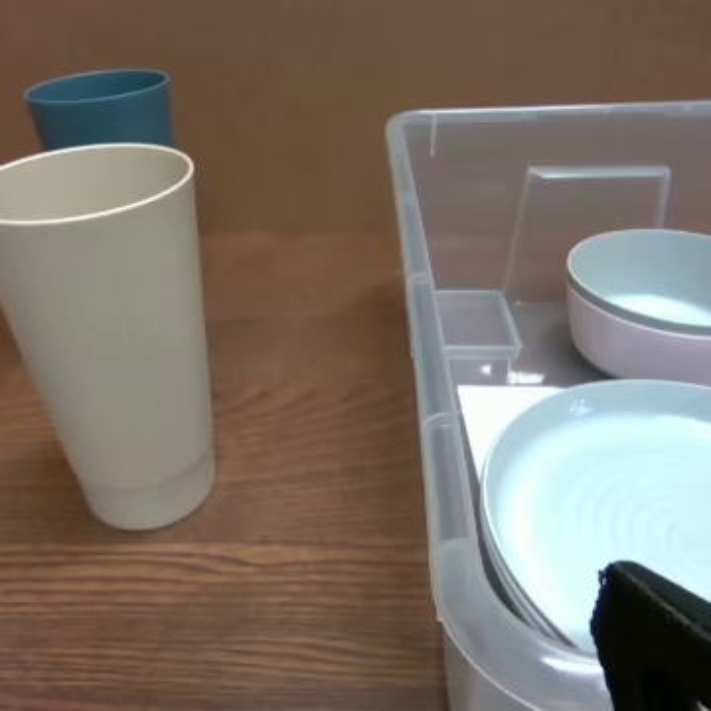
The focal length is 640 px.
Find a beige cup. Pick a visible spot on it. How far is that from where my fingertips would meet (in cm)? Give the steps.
Where the fingertips would meet: pixel (280, 584), depth ≈ 9.5 cm
Beige cup: pixel (62, 226), depth ≈ 21.3 cm
Ahead = object depth − fingertip depth = 21.3 − 9.5 = 11.8 cm
Right of the fingertips ≈ -7.4 cm
Down from the fingertips ≈ -7.8 cm
Total distance = √(ahead² + right² + down²) = √(11.8² + (-7.4)² + (-7.8)²) = 16.0 cm
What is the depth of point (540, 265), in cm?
45.0
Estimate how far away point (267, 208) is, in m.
0.602
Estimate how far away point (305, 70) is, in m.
0.531
